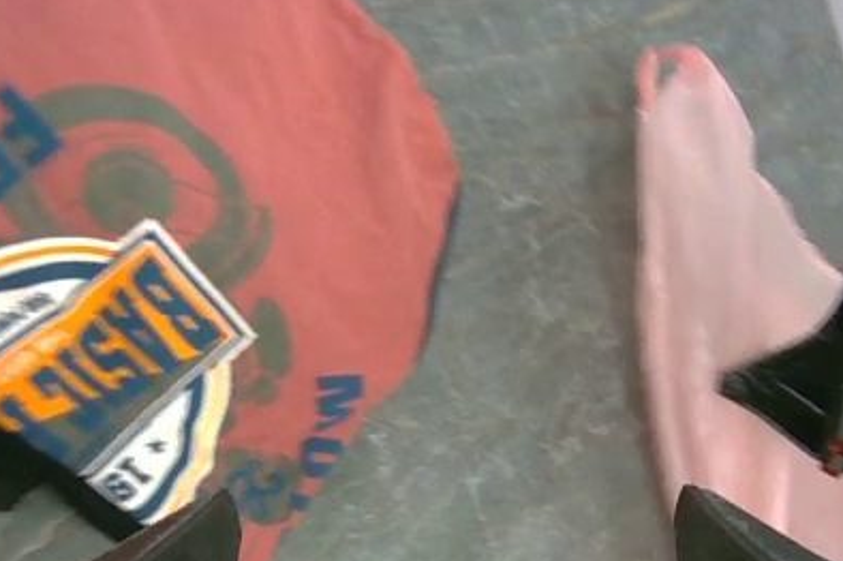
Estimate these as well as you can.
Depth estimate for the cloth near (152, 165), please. 12.6 inches
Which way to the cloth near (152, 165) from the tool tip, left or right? Left
